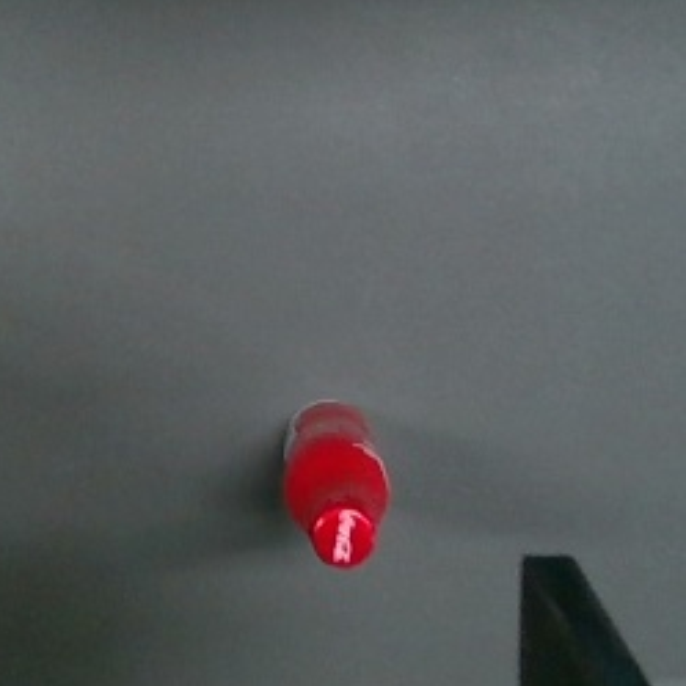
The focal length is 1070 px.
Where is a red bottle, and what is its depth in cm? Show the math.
Location: (334, 486)
Edge pixels: (285, 484), (387, 484)
Apparent size = 387 − 285 = 102 px
Physical size ≈ 4.8 cm
Depth = focal length × physical size ÷ apparent size = 1070 × 4.8 ÷ 102 = 50.4 cm
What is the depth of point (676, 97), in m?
0.628
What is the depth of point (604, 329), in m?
0.629
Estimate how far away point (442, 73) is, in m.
0.630
